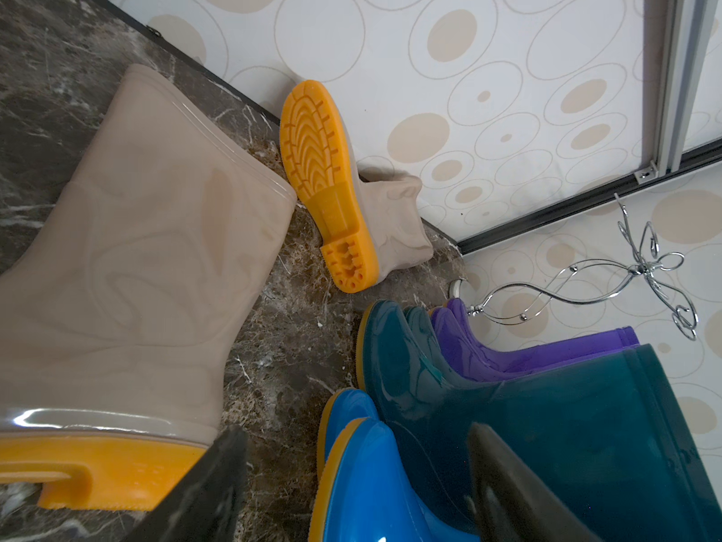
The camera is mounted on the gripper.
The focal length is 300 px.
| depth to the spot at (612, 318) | 26.1 inches |
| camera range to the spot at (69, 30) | 9.1 inches |
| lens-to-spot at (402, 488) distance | 8.8 inches |
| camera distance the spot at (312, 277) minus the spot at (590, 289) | -13.2 inches |
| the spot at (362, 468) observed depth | 7.8 inches |
